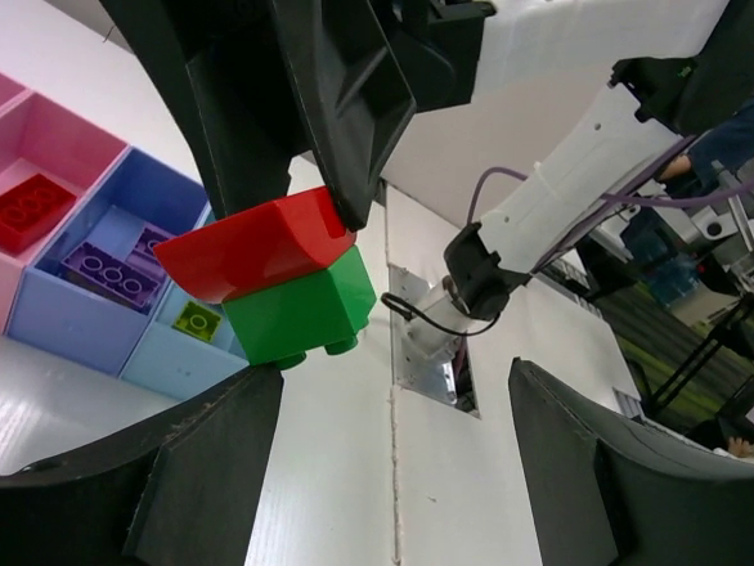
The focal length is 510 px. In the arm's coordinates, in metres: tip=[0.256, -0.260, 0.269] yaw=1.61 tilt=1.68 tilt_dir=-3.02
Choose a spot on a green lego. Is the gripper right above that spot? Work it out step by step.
Green lego: pixel (321, 309)
Spot straight below the gripper: below the image
Error right in the image ≈ -0.031 m
Error up in the image ≈ -0.006 m, after correcting for the viewing angle (in raw pixels, the point is above the landing spot)
Image right, in the arm's axes = (cos(yaw), sin(yaw)) = (cos(1.61), sin(1.61)) = (-0.039, 0.999)
Image up, in the arm's axes = (-sin(yaw), cos(yaw)) = (-0.999, -0.039)
Move = error right × image right + error up × image up = -0.031 × (-0.039, 0.999) + (-0.006) × (-0.999, -0.039) = (0.007, -0.031) m
Goal = tip + move = (0.256, -0.260) + (0.007, -0.031) = (0.263, -0.291) m
Distance to move = √(0.007² + (-0.031)²) = 0.032 m
Lined up (within 0.02 m)? 0.032 ≥ 0.02, so no
